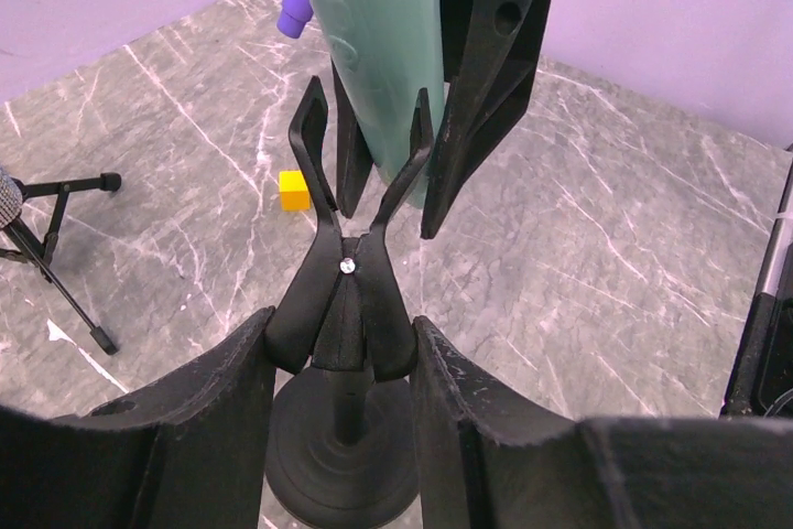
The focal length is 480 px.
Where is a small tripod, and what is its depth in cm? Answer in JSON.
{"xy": [35, 250], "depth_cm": 33.4}
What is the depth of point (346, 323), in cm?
12.2
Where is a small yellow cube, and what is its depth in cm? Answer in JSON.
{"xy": [291, 184], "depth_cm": 41.2}
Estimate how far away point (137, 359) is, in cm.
33.8
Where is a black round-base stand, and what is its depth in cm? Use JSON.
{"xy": [339, 468], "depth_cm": 28.6}
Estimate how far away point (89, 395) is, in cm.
32.1
